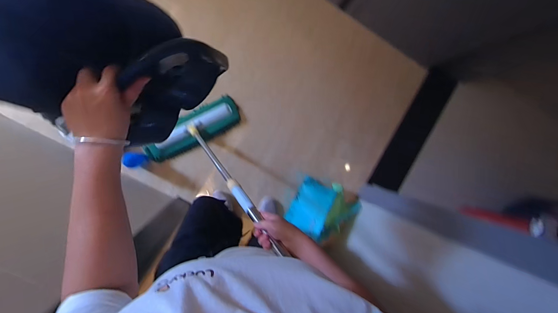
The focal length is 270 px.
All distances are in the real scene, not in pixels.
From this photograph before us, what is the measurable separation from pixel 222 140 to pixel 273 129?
28.7 cm

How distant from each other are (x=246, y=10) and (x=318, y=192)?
3.436 feet

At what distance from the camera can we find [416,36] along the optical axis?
144.3 centimetres

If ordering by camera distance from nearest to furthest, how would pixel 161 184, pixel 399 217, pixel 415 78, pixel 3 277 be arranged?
1. pixel 3 277
2. pixel 399 217
3. pixel 161 184
4. pixel 415 78

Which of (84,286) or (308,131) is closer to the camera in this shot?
(84,286)

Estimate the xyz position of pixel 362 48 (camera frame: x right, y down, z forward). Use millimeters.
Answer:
(489, -636, 1560)

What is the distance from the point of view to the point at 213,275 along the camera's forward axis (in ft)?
0.941

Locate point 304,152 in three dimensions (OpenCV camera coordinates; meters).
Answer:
(0.148, -0.021, 1.540)

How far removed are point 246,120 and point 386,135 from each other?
0.824 m

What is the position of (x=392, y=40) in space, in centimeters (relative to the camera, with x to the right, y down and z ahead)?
(64.6, -66.0, 151.0)

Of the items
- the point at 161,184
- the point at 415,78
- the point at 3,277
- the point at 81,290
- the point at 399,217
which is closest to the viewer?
the point at 81,290

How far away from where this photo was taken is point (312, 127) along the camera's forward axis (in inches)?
60.86

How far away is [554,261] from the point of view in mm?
825

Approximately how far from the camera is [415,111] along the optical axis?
156.2cm

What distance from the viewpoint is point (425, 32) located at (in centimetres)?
140.7

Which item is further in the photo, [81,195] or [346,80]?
[346,80]

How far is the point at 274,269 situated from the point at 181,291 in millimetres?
110

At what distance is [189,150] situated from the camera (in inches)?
52.85

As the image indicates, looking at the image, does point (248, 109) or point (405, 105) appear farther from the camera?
point (405, 105)

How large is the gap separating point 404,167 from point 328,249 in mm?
703

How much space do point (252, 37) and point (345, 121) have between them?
0.698 metres

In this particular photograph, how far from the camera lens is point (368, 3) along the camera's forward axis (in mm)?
1402

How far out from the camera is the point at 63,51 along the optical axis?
35.9 cm
